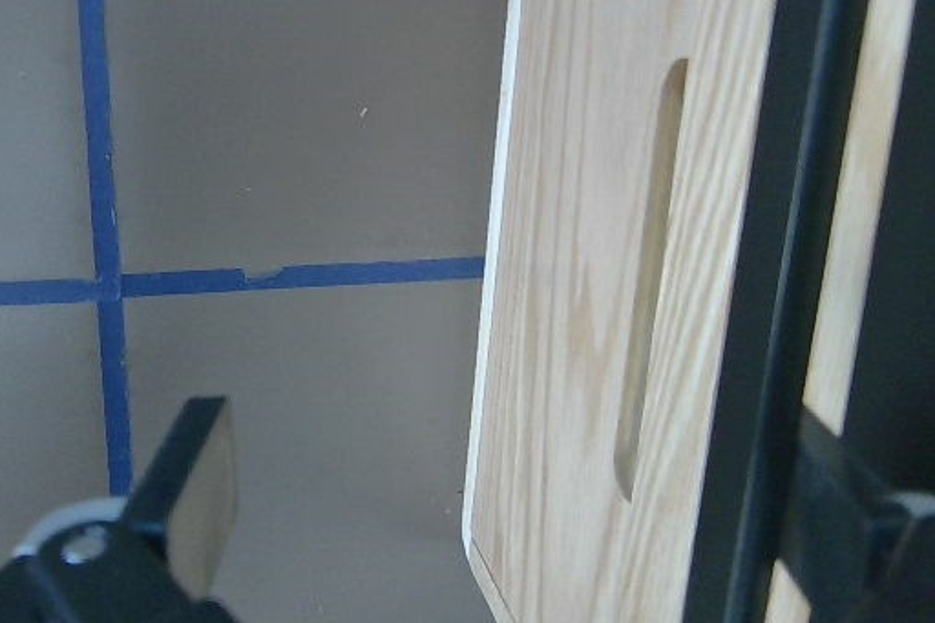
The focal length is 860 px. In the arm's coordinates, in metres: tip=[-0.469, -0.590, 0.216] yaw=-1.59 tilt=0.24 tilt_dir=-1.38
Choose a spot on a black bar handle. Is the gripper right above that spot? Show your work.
Black bar handle: pixel (775, 200)
Where the gripper would land: (349, 227)
Offset right in the image: about 0.032 m
Offset up in the image: about 0.045 m
Image right, in the arm's axes = (cos(yaw), sin(yaw)) = (cos(-1.59), sin(-1.59)) = (-0.019, -1.000)
Image up, in the arm's axes = (-sin(yaw), cos(yaw)) = (1.000, -0.019)
Move = offset right * image right + offset up * image up = 0.032 * (-0.019, -1.000) + 0.045 * (1.000, -0.019) = (0.044, -0.033) m
Goal = tip + move = (-0.469, -0.590) + (0.044, -0.033) = (-0.425, -0.623) m
Length of the move = sqrt(0.044^2 + (-0.033)^2) = 0.055 m
Lined up (within 0.02 m)? 0.055 >= 0.02, so no
